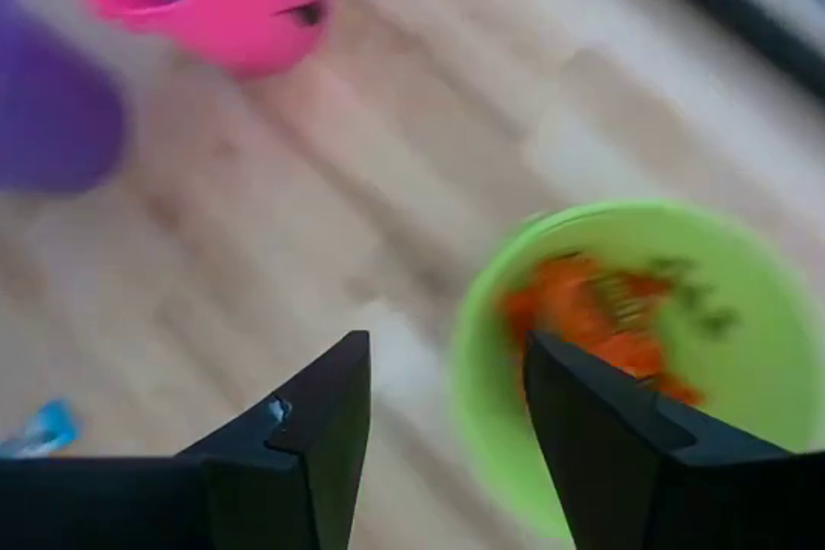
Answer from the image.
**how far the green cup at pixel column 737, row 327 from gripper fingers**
around 7.6 in

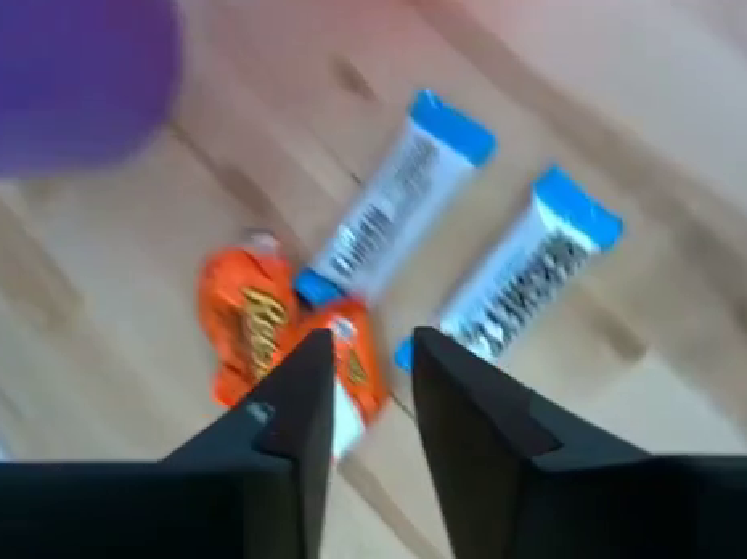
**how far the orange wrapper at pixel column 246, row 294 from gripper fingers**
around 4.5 in

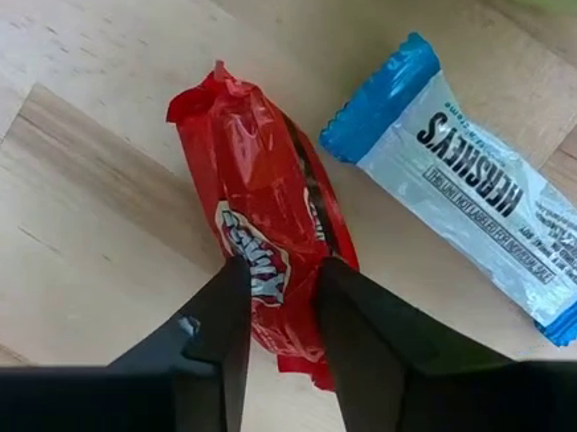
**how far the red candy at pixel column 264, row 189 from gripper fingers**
around 1.0 in

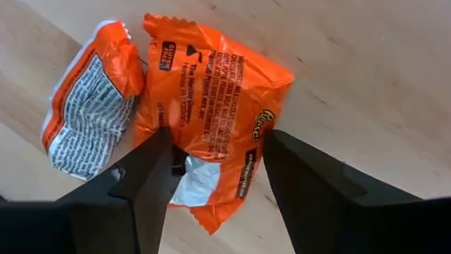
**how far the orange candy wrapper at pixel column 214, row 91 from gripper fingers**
around 1.1 in

